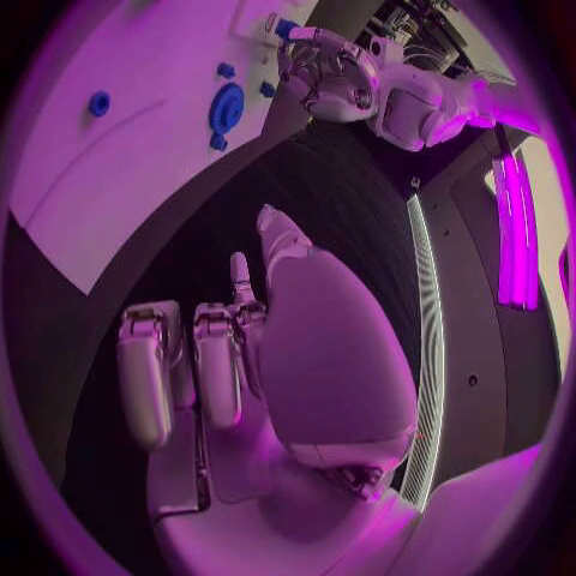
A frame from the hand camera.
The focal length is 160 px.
[request] Depth reading at pixel column 171, row 191 (inches)?
[reply] Pixel column 171, row 191 sits about 7.1 in away.
[request] What distance separates pixel column 208, row 162 from the camera (inches)?
[reply] The camera is 8.6 in from pixel column 208, row 162.
[request] Tell me the distance from the viewpoint to pixel column 187, row 141. Report lengths in inches.
[reply] That's 5.9 in.
[request] Find the distance between pixel column 205, row 132 and the camera. Report lengths in inches.
[reply] Roughly 6.6 in from the viewpoint.
[request] what's the real distance pixel column 205, row 132 to pixel column 190, row 171
Report lengths in inches.
[reply] Somewhere around 2.0 in.
[request] Need to know if pixel column 199, row 149 is further from the camera than pixel column 168, row 137.
[reply] Yep
[request] Estimate depth: pixel column 190, row 171. Report lengths in inches.
[reply] 7.6 in from the camera.
